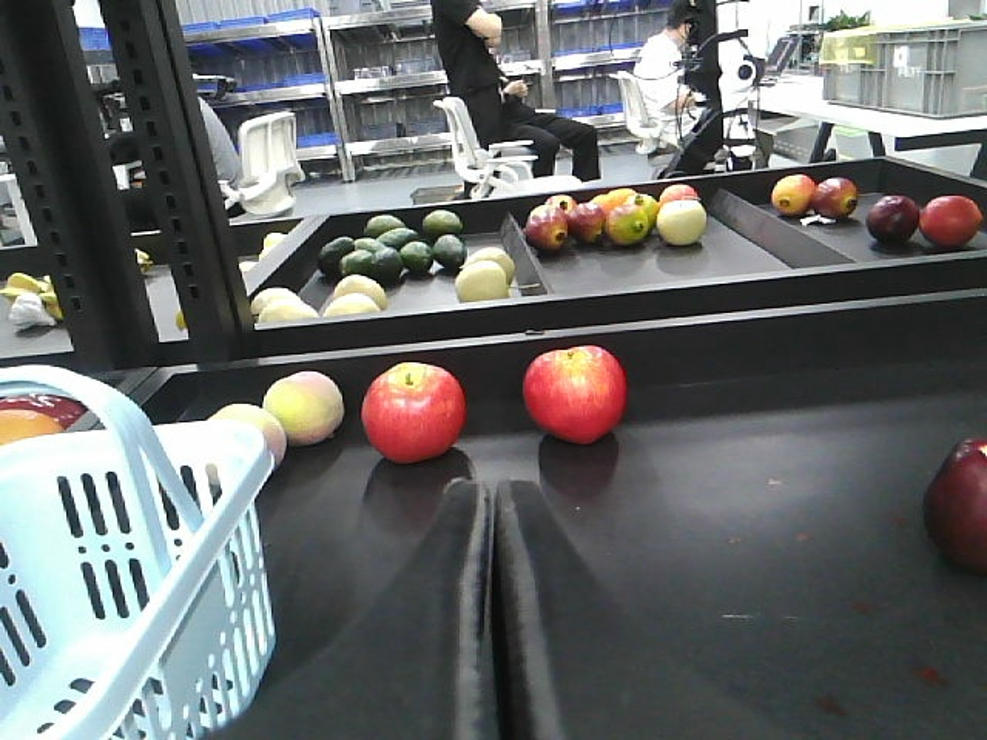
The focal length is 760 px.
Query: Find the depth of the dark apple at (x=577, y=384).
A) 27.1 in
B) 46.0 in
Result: A
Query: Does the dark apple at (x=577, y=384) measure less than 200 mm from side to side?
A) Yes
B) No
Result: A
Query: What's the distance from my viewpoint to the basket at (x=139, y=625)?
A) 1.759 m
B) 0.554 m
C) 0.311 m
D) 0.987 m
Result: C
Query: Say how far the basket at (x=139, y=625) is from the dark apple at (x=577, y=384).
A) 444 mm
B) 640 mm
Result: A
